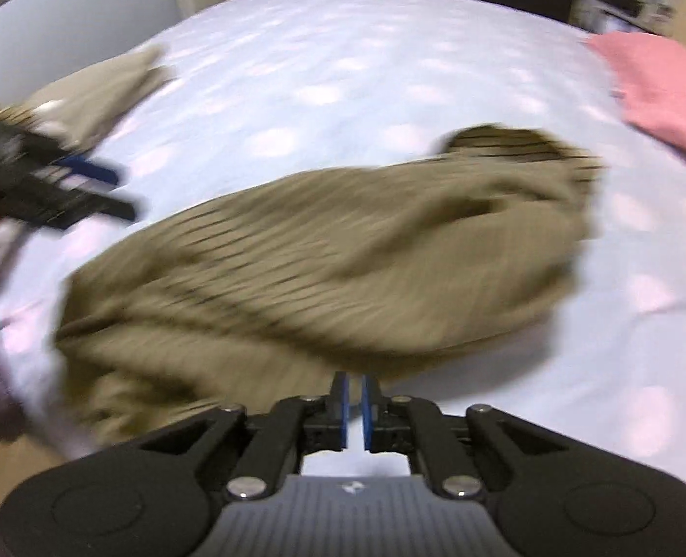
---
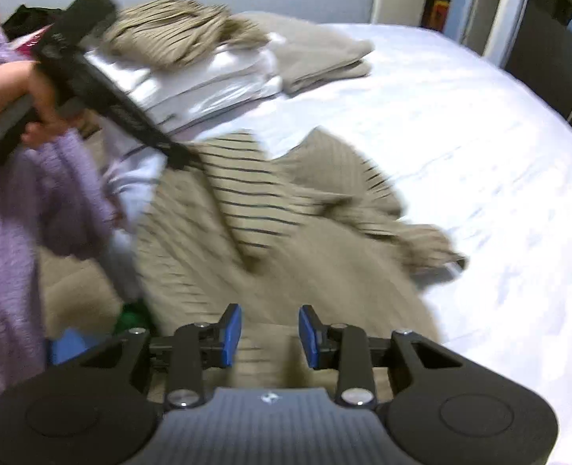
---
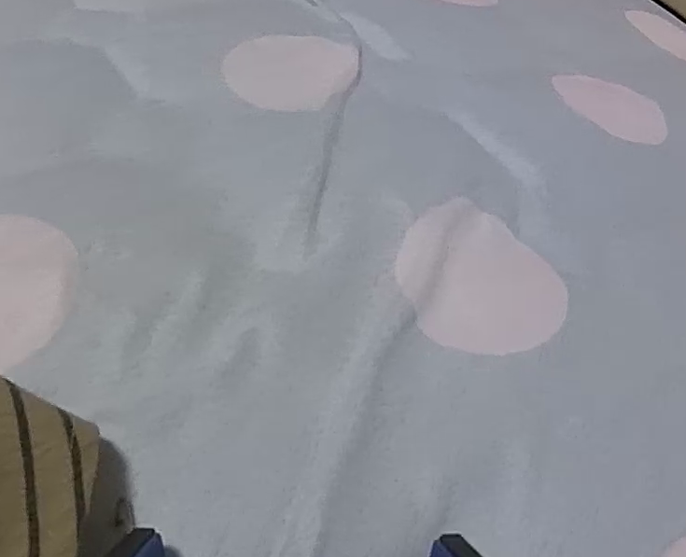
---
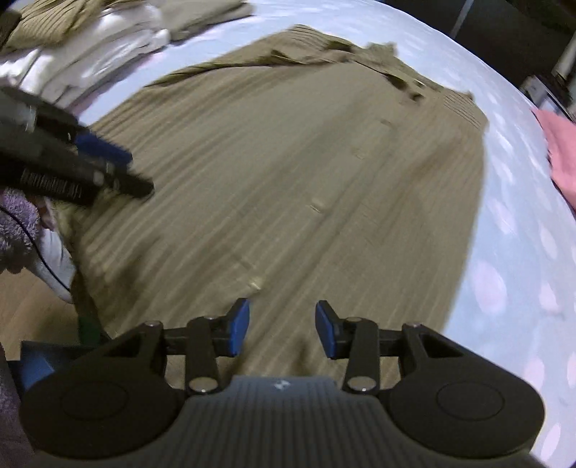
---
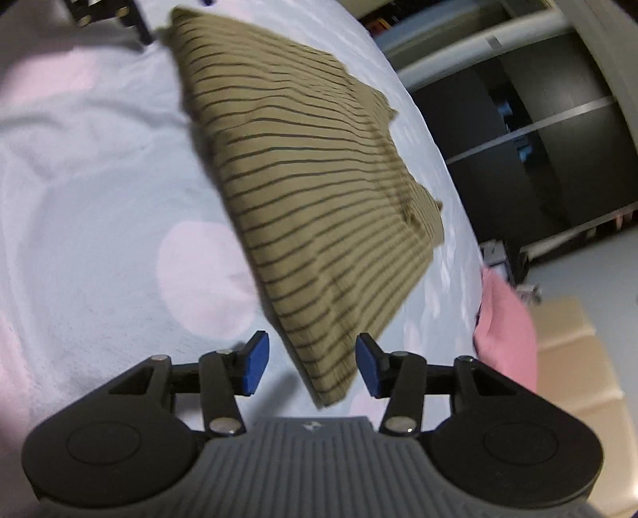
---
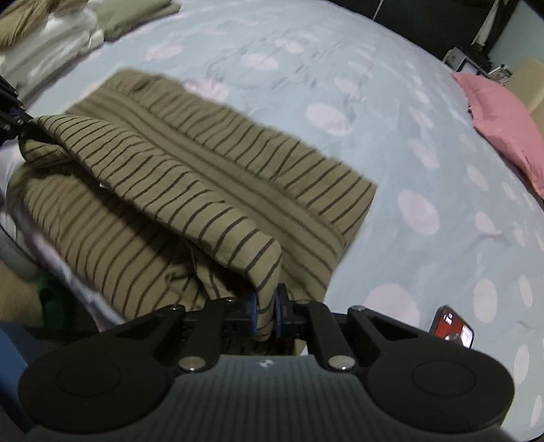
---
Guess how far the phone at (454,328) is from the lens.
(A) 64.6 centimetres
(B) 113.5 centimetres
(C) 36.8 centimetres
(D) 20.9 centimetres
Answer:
D
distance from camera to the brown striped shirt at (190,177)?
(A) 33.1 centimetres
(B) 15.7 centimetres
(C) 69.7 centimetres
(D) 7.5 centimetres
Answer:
B
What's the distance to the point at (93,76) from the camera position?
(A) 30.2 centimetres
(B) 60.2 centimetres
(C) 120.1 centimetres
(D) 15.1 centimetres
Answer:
A
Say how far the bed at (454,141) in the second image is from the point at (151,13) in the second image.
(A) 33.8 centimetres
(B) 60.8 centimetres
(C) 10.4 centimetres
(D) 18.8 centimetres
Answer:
B
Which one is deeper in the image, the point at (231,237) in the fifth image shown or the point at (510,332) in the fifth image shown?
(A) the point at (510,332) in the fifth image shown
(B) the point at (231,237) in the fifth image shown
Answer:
A
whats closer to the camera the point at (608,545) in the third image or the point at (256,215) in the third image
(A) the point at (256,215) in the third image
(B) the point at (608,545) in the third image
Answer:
B
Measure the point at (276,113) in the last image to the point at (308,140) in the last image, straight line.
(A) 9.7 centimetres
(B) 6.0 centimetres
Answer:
B
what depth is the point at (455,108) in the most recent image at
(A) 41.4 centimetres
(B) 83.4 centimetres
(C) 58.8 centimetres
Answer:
C
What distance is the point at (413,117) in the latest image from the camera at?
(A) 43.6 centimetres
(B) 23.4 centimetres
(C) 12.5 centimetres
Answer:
A
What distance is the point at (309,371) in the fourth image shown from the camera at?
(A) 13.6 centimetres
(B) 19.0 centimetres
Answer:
B
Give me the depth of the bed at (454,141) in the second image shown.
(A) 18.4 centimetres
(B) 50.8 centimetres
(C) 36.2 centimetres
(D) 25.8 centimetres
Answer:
B
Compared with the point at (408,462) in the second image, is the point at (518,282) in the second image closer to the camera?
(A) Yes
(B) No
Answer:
B
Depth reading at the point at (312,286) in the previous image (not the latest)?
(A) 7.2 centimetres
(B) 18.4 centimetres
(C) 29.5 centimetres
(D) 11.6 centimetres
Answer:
B
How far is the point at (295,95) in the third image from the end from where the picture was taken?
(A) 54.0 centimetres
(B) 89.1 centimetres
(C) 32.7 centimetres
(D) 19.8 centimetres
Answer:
C
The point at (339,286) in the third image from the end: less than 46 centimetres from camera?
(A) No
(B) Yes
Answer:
B
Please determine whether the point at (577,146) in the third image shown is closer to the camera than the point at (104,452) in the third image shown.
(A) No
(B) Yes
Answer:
A
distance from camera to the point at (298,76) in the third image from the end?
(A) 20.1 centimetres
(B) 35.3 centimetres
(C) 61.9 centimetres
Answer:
B
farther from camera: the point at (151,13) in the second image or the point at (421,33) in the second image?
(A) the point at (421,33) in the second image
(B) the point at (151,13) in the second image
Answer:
A
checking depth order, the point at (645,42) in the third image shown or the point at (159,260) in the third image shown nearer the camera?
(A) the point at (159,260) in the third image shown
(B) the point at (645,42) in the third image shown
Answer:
A
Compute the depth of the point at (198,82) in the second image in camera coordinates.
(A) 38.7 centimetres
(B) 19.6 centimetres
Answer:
A
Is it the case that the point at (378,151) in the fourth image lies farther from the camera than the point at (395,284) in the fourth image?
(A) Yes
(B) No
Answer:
A
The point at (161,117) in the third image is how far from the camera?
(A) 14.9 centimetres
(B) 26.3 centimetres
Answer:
B
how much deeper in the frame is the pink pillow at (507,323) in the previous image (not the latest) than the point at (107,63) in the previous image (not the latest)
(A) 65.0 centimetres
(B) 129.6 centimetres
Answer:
A
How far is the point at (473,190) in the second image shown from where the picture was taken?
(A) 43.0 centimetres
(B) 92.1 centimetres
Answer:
A
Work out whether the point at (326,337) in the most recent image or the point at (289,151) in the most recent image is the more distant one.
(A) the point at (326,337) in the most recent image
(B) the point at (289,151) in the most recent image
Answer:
B
